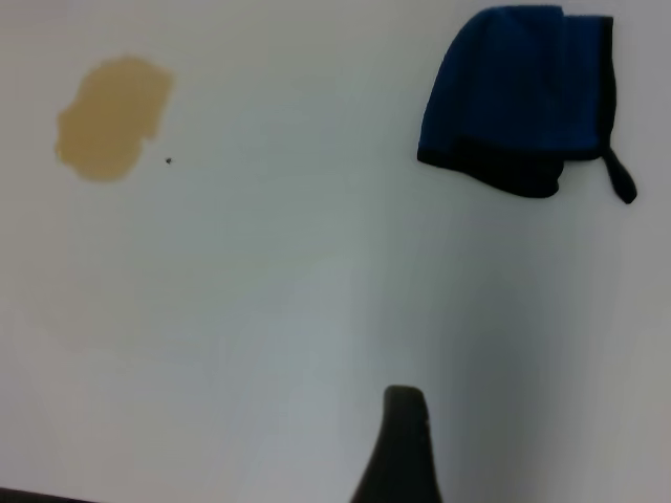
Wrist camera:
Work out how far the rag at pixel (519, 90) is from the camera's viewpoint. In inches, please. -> 17.7 in
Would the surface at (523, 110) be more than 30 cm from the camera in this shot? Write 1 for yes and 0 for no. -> 1
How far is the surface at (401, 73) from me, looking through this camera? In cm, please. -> 47.2 cm
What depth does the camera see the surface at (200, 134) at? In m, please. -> 0.477 m
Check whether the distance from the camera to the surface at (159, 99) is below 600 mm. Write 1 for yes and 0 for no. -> 1
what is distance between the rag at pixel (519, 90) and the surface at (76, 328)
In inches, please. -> 14.1 in
